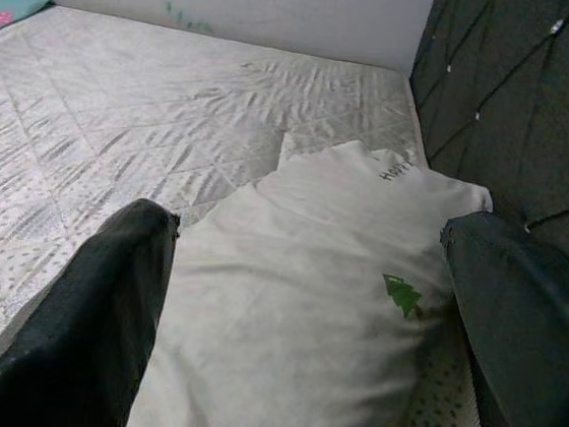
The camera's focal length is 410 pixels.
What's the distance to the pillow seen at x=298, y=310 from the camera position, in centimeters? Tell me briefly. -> Measured from the camera, the pillow seen at x=298, y=310 is 36.2 centimeters away.
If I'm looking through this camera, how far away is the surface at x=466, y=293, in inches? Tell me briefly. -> The surface at x=466, y=293 appears at a camera distance of 3.8 inches.
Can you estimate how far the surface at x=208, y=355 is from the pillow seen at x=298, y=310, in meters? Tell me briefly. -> The estimated distance from the surface at x=208, y=355 to the pillow seen at x=298, y=310 is 0.083 meters.
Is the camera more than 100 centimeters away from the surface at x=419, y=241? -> no
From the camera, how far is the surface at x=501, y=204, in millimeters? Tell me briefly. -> The range from the camera to the surface at x=501, y=204 is 527 millimeters.
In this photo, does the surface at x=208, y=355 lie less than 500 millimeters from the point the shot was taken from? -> yes
